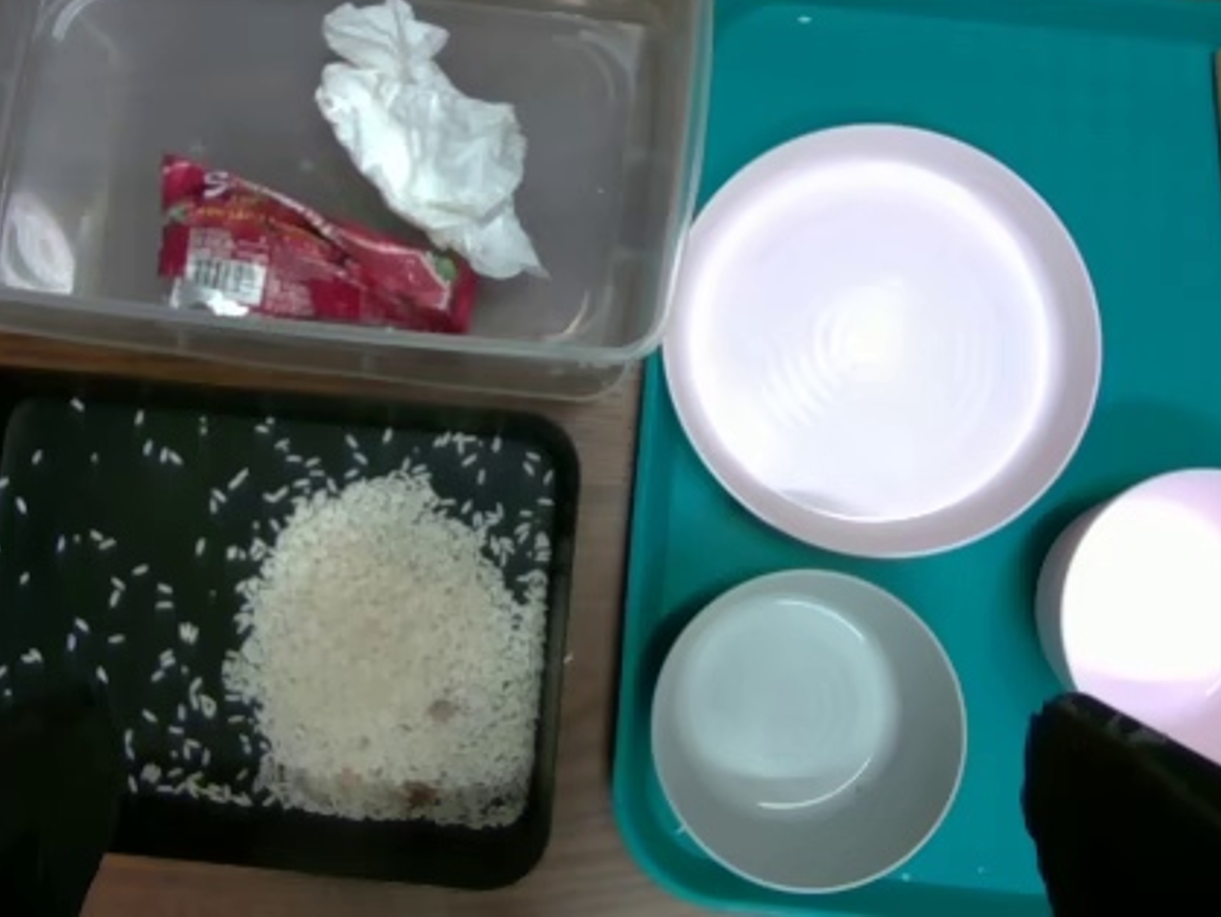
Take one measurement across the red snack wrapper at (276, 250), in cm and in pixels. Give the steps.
True size ≈ 13.0 cm
Opposite edges: (164, 229), (474, 287)
Size in pixels = √((474 − 164)² + (287 − 229)²) = 315 px
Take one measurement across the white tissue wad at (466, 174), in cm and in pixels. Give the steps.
True size ≈ 13.6 cm
Opposite edges: (329, 14), (543, 265)
Size in pixels = √((543 − 329)² + (265 − 14)²) = 330 px
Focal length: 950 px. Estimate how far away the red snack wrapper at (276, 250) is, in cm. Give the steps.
Depth = focal length × true size / size in pixels = 950 × 13.0 / 315 = 39.2 cm
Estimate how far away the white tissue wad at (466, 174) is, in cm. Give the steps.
Depth = focal length × true size / size in pixels = 950 × 13.6 / 330 = 39.2 cm
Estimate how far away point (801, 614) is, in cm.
39.4
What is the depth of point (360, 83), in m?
0.39
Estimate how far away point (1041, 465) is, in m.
0.40
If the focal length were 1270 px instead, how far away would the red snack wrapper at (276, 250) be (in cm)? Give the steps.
Depth = focal length × true size / size in pixels = 1270 × 13.0 / 315 = 52.4 cm
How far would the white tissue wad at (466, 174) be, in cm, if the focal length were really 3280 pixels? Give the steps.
Depth = focal length × true size / size in pixels = 3280 × 13.6 / 330 = 135.2 cm
